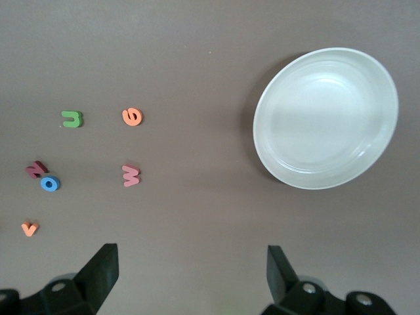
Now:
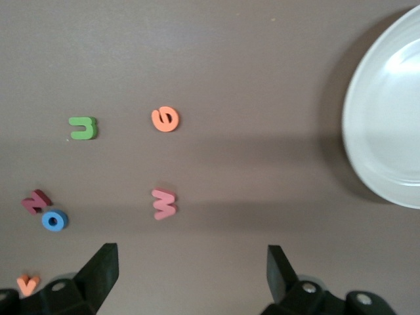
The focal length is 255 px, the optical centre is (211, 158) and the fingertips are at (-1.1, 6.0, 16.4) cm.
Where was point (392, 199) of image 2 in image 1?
[277, 175]
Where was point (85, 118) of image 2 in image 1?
[74, 112]
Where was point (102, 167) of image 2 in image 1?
[85, 147]
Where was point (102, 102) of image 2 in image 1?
[86, 101]
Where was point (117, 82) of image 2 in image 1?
[98, 87]
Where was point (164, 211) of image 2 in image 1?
[131, 180]
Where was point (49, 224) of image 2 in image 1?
[46, 186]
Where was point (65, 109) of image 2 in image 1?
[59, 105]
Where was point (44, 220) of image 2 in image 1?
[42, 183]
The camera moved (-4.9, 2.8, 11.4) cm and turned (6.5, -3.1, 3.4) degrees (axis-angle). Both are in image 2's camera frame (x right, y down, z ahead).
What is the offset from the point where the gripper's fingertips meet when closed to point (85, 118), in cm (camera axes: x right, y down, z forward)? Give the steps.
Match in image 1: (74, 112)
Lens distortion: small
Corrected for the turn = (74, 112) rotated by (-6.5, 3.1, -3.4) degrees = (91, 150)
Disparity in y = 150 - 118 = 32 px
Pixels from centre = 150 - 158 = -8 px
Depth = (focal length · move down - pixels from centre · move ahead) / disparity = (255 · 2.8 - (-8) · 11.4) / 32 = (714 - (-91.2)) / 32 = 805.2 / 32 = 25.2 cm
Right of the camera ≈ -12.6 cm
Down from the camera ≈ -4.0 cm
Offset = (right, down, depth) - fingertips = (-12.6, -4.0, 25.2) - (-1.1, 6.0, 16.4) = (-11.5, -10.0, 8.8) cm
Between the fingers? no
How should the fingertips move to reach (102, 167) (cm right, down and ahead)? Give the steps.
Match in image 1: (85, 147)
Lens distortion: small
Corrected for the turn = (85, 147) rotated by (-6.5, 3.1, -3.4) degrees = (102, 183)
Disparity in y = 183 - 167 = 16 px
Pixels from centre = 183 - 158 = 25 px
Depth = (focal length · move down - pixels from centre · move ahead) / disparity = (255 · 2.8 - 25 · 11.4) / 16 = (714 - 285) / 16 = 429 / 16 = 26.8 cm
Right of the camera ≈ -11.6 cm
Down from the camera ≈ 1.0 cm
Offset = (right, down, depth) - fingertips = (-11.6, 1.0, 26.8) - (-1.1, 6.0, 16.4) = (-10.5, -5.0, 10.4) cm
Between the fingers? no
